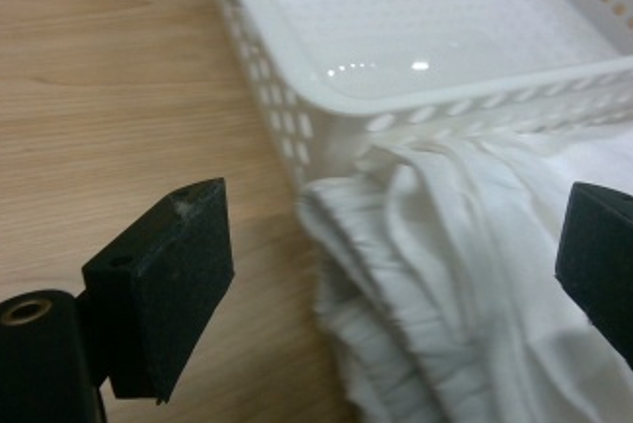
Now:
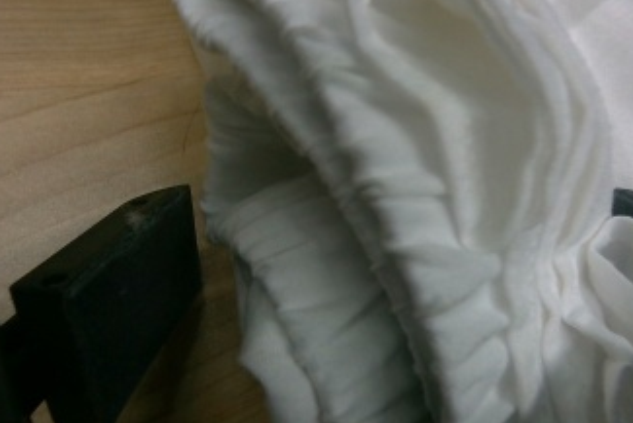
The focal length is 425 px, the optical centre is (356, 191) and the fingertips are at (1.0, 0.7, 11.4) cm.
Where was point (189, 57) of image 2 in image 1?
[278, 187]
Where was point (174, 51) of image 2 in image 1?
[263, 183]
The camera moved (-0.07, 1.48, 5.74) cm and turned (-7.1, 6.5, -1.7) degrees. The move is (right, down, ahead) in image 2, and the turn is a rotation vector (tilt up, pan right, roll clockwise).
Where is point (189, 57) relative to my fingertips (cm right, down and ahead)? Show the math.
Same point in image 1: (278, 187)
Lens distortion: small
With the camera's turn undone = (278, 187) rotated by (7.1, -6.5, 1.7) degrees = (227, 130)
Disparity in y = 130 - 57 = 73 px
Pixels from centre = 130 - 191 = -61 px
Depth = (focal length · move down - pixels from centre · move ahead) / disparity = (425 · 1.48 - (-61) · 5.74) / 73 = (629 - (-350.14)) / 73 = 979.14 / 73 = 13.4 cm
Right of the camera = (x - centre x) · depth / focal length = (189 - 356) · 13.4 / 425 = -5.3 cm
Down from the camera = (y - centre y) · depth / focal length = (57 - 191) · 13.4 / 425 = -4.2 cm
From the fingertips = (right, down, depth) - fingertips = (-5.3, -4.2, 13.4) - (1.0, 0.7, 11.4) = (-6.3, -4.9, 2.0) cm
Between the fingers? no
